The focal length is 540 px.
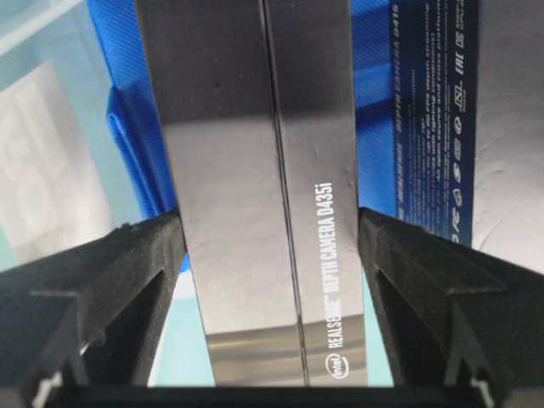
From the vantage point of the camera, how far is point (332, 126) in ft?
0.46

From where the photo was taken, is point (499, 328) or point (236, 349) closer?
point (499, 328)

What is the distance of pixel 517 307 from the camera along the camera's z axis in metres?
0.09

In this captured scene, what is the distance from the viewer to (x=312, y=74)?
0.13m

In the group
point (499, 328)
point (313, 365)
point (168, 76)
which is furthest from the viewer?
point (313, 365)

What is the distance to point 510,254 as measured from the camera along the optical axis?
15.6 cm

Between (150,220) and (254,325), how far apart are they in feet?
0.15

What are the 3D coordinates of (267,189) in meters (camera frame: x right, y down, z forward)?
(0.001, -0.003, 0.146)

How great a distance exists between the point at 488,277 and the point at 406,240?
1.07 inches

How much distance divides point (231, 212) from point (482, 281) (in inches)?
2.81

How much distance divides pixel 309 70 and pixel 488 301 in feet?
0.23

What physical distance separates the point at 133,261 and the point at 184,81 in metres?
0.04

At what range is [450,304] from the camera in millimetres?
95

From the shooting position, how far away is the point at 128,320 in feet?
0.43

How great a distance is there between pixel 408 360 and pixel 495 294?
1.57 inches

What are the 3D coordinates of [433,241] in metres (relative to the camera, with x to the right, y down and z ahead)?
(0.039, 0.009, 0.123)

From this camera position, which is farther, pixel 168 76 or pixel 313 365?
pixel 313 365

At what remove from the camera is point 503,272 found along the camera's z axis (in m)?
0.10

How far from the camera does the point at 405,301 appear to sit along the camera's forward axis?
137mm

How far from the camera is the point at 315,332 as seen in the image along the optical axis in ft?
0.56

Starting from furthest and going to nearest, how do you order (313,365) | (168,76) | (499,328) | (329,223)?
(313,365)
(329,223)
(168,76)
(499,328)

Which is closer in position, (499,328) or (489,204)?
(499,328)

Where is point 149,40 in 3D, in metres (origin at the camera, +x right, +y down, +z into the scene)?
(-0.027, -0.037, 0.127)
